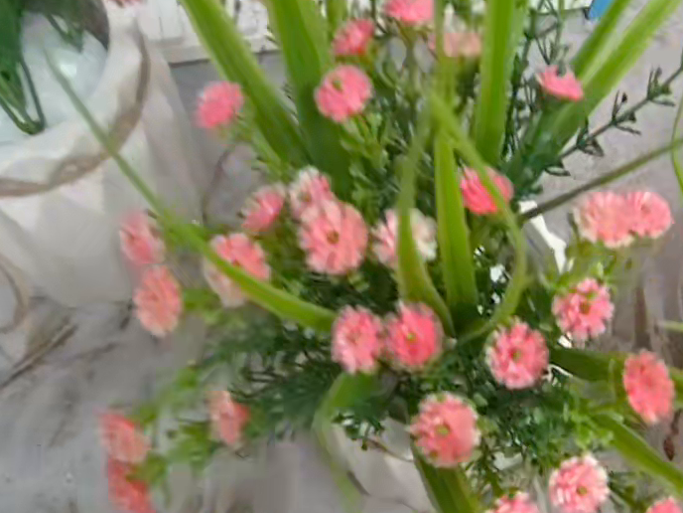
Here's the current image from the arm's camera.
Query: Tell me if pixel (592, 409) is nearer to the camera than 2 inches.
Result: No.
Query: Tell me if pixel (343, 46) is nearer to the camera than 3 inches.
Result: No.
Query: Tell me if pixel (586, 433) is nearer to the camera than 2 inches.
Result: No.
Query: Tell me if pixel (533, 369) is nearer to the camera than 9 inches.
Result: Yes.
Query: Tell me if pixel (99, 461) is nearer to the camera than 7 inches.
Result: No.
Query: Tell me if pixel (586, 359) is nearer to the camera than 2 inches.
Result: No.
